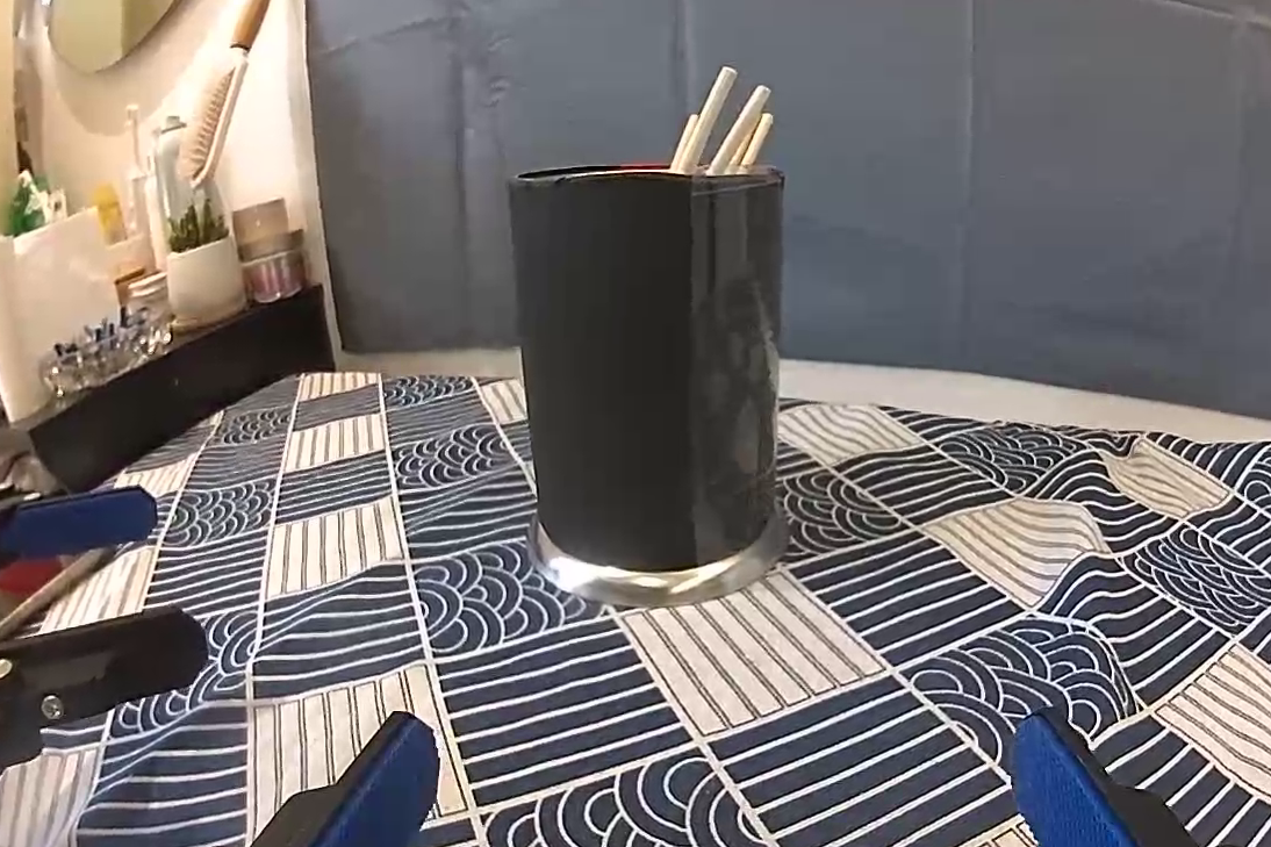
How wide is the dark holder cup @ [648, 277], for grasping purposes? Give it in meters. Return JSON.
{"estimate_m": 0.097}

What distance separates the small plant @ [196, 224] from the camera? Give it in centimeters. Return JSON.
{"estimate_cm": 49.0}

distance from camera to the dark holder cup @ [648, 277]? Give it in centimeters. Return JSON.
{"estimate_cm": 22.5}

